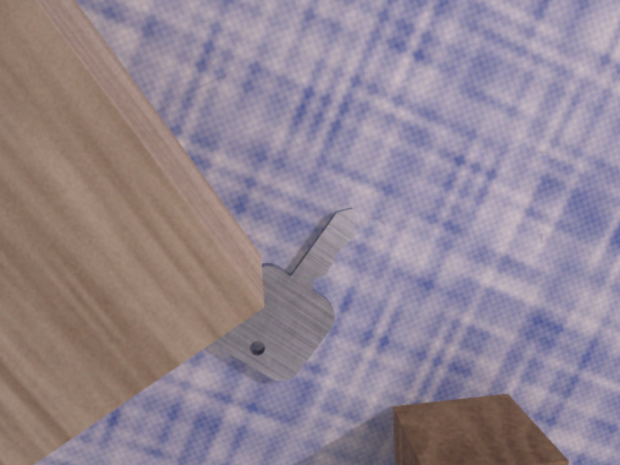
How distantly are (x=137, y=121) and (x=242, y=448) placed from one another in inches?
3.80

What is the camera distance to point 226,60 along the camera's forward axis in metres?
0.139

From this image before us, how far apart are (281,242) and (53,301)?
0.197 ft

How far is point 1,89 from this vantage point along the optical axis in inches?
3.84

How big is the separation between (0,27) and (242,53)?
57 mm

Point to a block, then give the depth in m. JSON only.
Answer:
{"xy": [97, 235], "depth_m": 0.104}

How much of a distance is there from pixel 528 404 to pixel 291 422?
0.068 metres

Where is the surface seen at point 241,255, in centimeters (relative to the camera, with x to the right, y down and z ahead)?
(-1.5, 0.5, 12.3)

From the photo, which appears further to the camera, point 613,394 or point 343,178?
point 613,394

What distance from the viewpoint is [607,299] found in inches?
6.40

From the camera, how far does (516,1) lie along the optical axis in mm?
143

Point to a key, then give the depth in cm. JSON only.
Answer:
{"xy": [291, 307], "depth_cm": 15.0}

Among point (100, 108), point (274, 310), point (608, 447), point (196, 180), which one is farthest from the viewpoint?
point (608, 447)

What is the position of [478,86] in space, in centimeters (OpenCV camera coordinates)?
(4.3, -3.7, 14.7)

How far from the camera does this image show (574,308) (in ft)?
0.532

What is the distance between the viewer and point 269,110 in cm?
14.3

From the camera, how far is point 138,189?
0.338 ft

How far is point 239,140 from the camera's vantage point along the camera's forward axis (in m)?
0.143

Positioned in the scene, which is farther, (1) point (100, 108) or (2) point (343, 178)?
(2) point (343, 178)
